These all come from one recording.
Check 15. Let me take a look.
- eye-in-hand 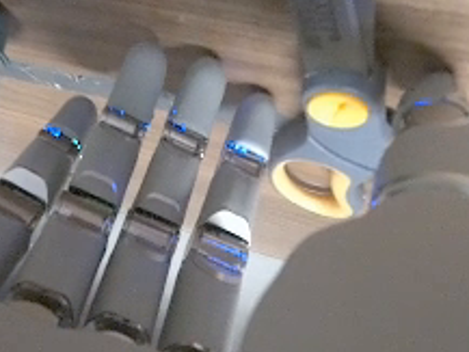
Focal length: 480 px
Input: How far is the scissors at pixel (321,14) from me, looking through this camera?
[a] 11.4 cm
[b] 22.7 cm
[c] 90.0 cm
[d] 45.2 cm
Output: [a] 11.4 cm
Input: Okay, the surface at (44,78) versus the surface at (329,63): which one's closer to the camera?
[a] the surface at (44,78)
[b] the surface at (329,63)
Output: [b] the surface at (329,63)
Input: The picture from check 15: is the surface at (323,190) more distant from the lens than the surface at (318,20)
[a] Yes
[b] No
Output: [a] Yes
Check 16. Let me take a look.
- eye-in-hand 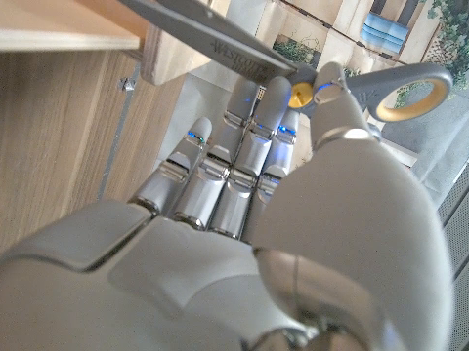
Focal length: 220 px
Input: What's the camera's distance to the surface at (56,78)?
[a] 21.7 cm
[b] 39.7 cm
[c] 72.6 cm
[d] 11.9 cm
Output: [a] 21.7 cm
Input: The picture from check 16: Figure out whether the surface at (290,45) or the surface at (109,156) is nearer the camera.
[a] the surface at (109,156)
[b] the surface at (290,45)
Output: [a] the surface at (109,156)
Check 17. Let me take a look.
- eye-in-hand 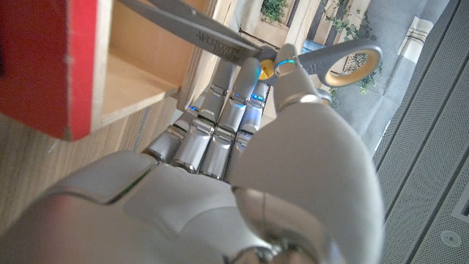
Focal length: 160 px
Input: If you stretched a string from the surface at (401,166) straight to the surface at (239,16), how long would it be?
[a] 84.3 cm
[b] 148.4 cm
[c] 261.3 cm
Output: [b] 148.4 cm
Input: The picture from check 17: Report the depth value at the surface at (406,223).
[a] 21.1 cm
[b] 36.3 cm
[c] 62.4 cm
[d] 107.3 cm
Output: [d] 107.3 cm
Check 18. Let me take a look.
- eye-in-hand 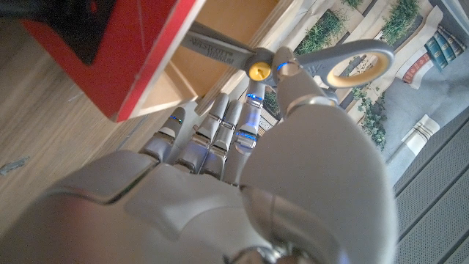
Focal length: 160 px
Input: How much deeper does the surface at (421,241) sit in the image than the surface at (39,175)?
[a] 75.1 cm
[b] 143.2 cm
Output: [a] 75.1 cm
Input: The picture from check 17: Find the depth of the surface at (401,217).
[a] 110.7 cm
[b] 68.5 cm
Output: [a] 110.7 cm
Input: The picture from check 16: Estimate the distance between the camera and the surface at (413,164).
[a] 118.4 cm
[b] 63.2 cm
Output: [b] 63.2 cm
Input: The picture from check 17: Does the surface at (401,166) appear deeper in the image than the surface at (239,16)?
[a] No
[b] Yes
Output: [b] Yes
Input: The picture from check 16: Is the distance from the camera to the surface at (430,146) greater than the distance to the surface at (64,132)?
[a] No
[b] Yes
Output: [b] Yes
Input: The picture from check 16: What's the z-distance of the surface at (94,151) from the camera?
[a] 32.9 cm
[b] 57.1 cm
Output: [a] 32.9 cm
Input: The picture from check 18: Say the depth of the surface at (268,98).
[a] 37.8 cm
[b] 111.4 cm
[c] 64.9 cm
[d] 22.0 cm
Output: [c] 64.9 cm
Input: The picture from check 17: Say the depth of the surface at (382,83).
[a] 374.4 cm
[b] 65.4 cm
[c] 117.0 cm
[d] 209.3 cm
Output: [b] 65.4 cm
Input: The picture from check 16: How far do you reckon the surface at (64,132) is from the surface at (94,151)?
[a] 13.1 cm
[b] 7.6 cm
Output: [b] 7.6 cm
